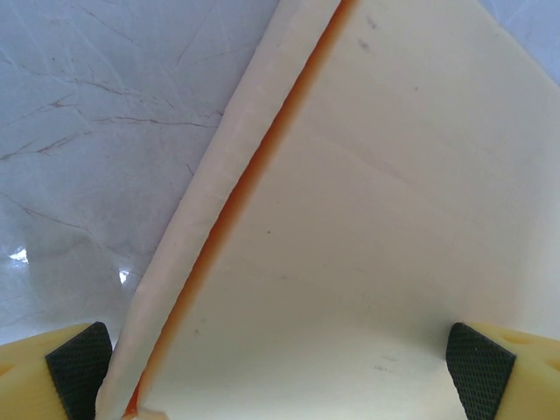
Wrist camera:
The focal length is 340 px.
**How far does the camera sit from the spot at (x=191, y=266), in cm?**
Around 8.6 cm.

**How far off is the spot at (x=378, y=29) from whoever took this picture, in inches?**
Around 3.5 in.

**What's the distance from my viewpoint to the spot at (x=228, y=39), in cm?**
Around 8.9 cm.

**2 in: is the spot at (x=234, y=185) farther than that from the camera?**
Yes.

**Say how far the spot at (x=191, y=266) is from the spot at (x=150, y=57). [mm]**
Around 54 mm.

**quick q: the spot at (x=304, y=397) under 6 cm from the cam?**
No.

